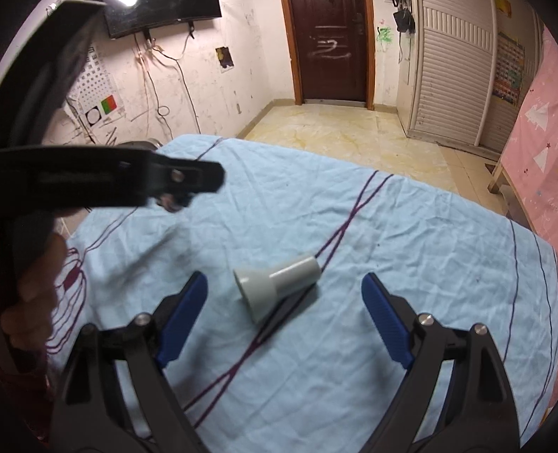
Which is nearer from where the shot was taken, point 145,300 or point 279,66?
point 145,300

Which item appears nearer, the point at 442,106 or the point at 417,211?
the point at 417,211

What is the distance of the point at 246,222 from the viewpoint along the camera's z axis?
0.17 m

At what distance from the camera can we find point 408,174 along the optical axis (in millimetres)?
1257

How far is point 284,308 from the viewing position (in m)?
0.13

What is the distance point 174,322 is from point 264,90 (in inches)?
97.57

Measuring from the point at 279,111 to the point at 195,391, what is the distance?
2438mm

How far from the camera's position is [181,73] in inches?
37.88

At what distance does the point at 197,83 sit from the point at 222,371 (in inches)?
59.44

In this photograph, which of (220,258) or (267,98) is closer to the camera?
(220,258)

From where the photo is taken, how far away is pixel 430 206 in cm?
15.4

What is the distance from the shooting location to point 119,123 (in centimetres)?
70.9

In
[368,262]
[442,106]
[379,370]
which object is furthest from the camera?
[442,106]

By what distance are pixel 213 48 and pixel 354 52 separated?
1.44 meters

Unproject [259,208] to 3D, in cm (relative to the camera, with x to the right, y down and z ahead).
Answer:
(-1.6, -1.5, 18.2)

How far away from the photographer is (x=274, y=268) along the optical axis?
12.2 cm

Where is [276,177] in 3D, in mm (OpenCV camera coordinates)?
(-3, -47, 204)

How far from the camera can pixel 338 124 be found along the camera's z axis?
1.79 m

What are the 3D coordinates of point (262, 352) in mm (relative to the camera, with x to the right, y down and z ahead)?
(-10, 72, 110)

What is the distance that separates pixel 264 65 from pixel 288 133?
984 millimetres

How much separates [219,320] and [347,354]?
0.262ft

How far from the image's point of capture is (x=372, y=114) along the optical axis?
1.88 metres

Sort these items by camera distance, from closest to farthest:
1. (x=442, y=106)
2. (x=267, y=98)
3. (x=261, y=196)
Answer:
1. (x=261, y=196)
2. (x=442, y=106)
3. (x=267, y=98)
